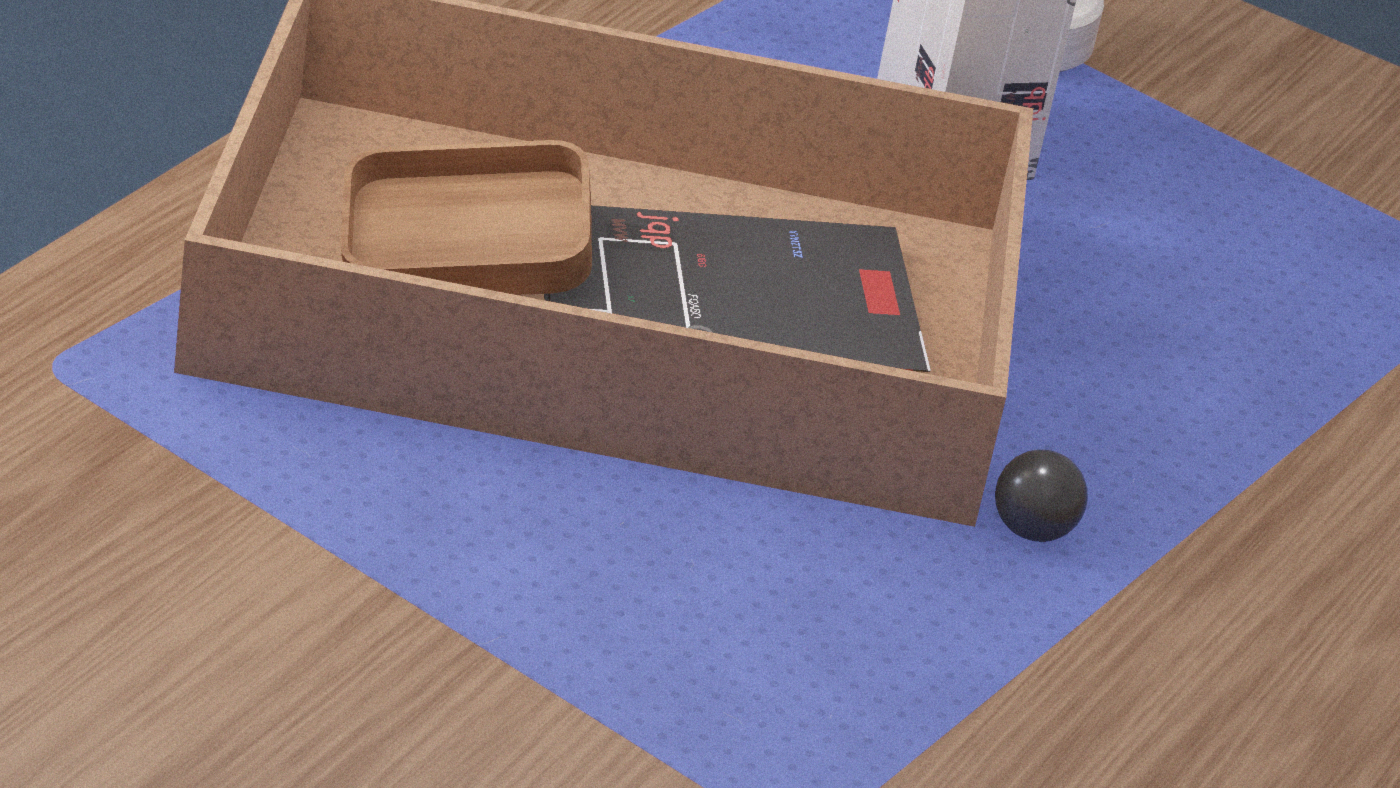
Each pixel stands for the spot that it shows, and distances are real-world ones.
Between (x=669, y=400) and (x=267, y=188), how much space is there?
27.7 centimetres

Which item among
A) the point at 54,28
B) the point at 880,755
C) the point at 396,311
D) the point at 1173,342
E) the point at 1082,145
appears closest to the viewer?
the point at 880,755

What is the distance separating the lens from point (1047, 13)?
6.340 ft

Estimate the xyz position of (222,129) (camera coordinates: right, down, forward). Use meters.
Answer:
(-0.404, -0.224, 3.168)

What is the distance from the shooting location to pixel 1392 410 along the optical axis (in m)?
1.871

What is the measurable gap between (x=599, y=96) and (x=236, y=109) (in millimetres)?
1317

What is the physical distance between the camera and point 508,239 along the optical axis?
1834 millimetres

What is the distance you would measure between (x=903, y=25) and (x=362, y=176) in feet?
1.046

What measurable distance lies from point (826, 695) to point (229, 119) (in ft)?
5.452

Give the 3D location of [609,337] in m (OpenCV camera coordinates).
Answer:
(-0.041, -0.026, 1.705)

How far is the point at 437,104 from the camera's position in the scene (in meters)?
1.943

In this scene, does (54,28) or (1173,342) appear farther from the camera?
(54,28)

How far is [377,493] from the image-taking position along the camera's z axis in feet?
5.560

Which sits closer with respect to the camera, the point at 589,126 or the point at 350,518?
the point at 350,518

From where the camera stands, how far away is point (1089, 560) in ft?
5.685

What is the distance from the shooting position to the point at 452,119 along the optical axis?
194.7 cm

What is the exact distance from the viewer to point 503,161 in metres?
1.865

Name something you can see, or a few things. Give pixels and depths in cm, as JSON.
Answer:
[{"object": "ball", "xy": [1041, 495], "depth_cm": 171.0}, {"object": "tray", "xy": [472, 214], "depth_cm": 184.9}]
